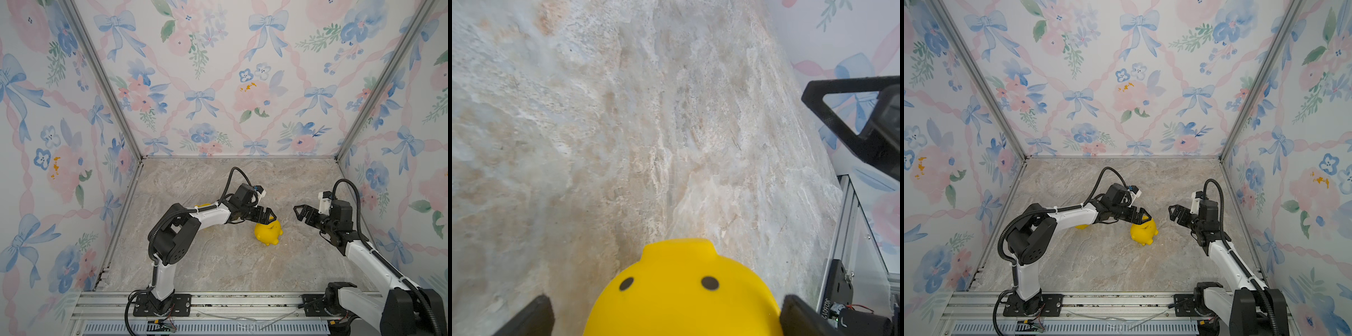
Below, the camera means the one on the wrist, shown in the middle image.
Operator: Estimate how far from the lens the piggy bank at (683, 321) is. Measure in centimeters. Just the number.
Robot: 8.3
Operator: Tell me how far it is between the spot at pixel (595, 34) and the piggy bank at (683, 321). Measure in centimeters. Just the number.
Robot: 18.7
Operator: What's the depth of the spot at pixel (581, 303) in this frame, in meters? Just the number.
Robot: 0.143
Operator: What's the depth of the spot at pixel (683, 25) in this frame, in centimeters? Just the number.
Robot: 25.5
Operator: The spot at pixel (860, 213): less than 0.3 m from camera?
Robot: no
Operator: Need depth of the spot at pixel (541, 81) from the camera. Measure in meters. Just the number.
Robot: 0.150
